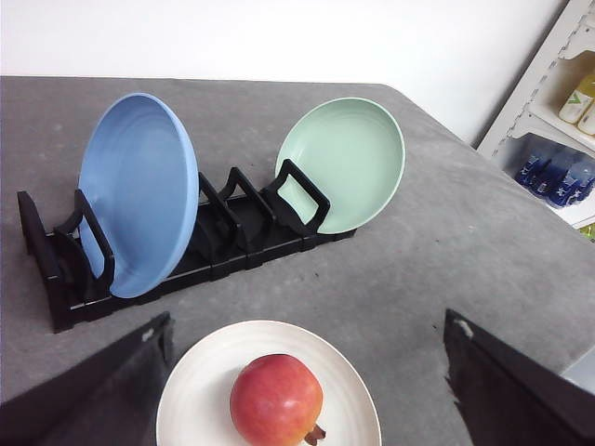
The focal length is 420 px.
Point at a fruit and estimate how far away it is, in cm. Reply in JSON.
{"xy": [275, 401], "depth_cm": 34.9}
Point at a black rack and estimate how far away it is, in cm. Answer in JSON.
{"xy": [257, 232], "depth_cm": 54.9}
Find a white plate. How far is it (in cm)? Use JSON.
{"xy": [192, 413], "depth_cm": 37.9}
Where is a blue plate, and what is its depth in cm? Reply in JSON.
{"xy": [139, 172], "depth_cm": 45.1}
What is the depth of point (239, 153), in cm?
71.4
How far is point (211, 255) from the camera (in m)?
0.496
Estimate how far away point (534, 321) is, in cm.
62.7
